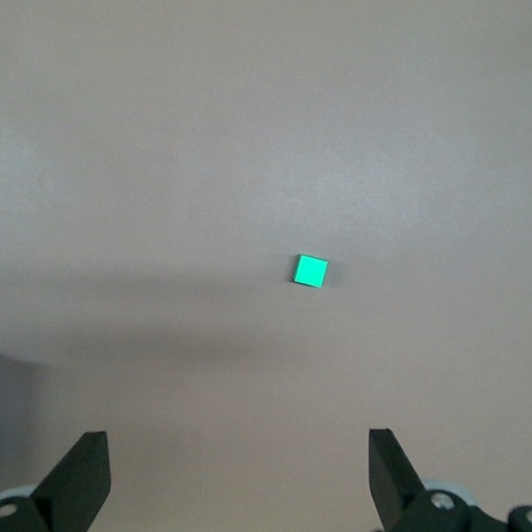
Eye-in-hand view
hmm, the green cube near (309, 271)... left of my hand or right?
Right, no doubt.
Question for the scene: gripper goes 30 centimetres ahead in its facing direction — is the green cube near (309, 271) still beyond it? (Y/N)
Y
